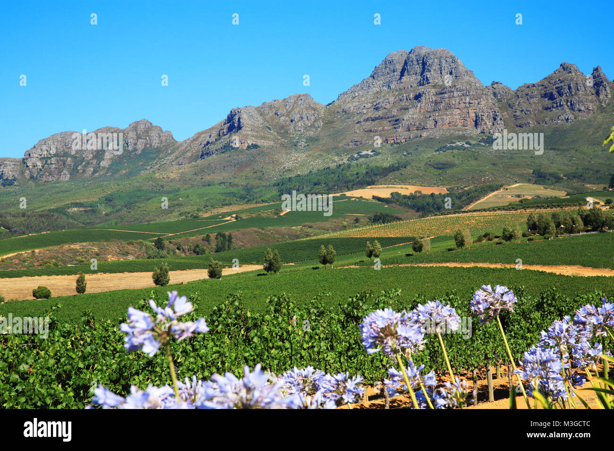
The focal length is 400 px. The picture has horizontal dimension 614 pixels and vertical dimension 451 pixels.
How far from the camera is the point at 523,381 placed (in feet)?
18.6

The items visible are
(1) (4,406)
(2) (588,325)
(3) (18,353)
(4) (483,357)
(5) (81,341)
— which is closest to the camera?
(2) (588,325)

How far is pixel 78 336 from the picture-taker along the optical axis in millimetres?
14812

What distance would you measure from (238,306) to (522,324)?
562 inches

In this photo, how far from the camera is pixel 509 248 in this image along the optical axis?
66.7 meters

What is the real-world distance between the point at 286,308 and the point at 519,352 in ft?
35.7

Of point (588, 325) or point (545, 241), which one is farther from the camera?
point (545, 241)

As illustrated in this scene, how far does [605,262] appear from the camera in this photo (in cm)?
5181

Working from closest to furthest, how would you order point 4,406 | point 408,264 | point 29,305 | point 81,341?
point 4,406, point 81,341, point 29,305, point 408,264

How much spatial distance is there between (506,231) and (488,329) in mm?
66966

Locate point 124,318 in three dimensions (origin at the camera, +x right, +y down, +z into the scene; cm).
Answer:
(-920, 470, 2014)

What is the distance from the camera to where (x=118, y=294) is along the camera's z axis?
174 feet

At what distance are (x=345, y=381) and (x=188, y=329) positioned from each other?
2.02 m

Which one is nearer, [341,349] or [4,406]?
[4,406]

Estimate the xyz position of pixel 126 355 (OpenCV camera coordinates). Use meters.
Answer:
(-5.38, 3.90, 11.95)

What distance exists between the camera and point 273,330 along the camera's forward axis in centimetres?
1585

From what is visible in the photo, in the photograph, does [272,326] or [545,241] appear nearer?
[272,326]

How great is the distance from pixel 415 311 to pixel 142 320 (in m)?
3.62

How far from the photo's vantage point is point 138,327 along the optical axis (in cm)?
206

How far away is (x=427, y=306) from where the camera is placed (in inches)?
180

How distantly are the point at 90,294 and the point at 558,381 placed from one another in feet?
200

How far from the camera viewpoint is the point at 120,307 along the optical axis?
43719 millimetres

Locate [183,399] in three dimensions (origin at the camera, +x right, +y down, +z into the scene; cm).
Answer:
(-73, 103, 237)
